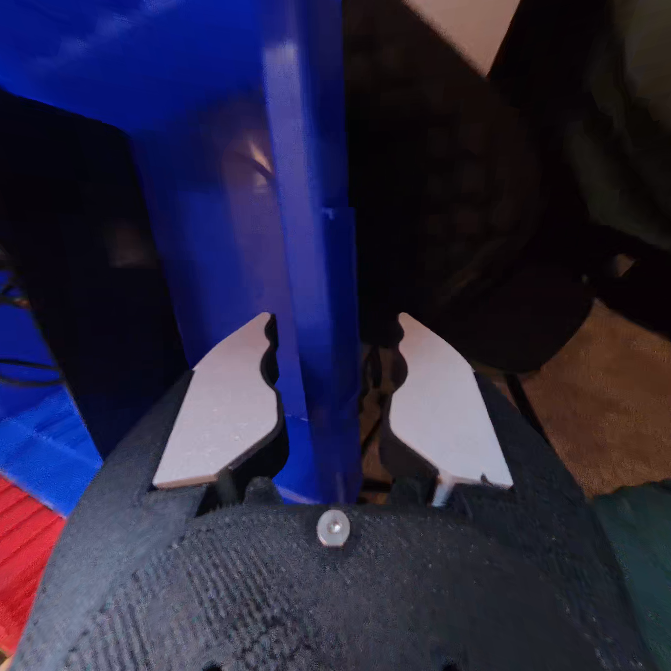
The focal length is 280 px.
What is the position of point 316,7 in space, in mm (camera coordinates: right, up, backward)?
(-5, 88, -76)

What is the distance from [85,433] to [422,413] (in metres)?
0.244

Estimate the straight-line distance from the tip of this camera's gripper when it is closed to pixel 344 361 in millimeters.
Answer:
33

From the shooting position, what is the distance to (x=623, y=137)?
5.58 inches

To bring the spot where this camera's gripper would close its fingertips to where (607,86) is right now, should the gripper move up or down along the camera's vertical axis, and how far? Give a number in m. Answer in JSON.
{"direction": "up", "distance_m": 0.109}

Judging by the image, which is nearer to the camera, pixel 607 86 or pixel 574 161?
pixel 607 86

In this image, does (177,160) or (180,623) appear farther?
(177,160)

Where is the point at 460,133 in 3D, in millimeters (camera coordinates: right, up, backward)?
(51, 82, -115)

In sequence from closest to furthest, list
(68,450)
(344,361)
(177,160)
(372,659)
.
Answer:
1. (372,659)
2. (344,361)
3. (177,160)
4. (68,450)

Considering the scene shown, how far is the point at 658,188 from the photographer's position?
14.5 centimetres

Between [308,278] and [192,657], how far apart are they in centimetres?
8.7

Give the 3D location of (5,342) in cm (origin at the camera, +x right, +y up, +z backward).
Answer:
(-25.7, -0.5, -21.9)

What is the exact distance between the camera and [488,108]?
11.1cm

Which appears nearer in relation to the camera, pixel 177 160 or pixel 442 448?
pixel 442 448

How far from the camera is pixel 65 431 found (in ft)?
0.673

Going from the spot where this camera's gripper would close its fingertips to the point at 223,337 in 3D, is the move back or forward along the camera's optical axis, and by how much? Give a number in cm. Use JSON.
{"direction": "forward", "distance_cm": 5.7}

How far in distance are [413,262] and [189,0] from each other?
0.118m

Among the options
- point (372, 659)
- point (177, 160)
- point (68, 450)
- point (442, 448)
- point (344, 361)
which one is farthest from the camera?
point (68, 450)

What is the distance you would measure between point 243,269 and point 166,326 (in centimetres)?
8.0

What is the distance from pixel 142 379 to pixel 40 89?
0.154 meters

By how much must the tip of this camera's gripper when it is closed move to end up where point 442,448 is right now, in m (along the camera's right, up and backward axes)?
(0.026, -0.036, 0.076)

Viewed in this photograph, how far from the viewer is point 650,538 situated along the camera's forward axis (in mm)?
153

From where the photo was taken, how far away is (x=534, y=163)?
0.372ft

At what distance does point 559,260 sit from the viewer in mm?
194

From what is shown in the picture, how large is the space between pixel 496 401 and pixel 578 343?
97.9cm

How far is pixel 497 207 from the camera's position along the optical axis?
12.0 cm

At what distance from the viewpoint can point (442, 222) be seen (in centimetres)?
12.9
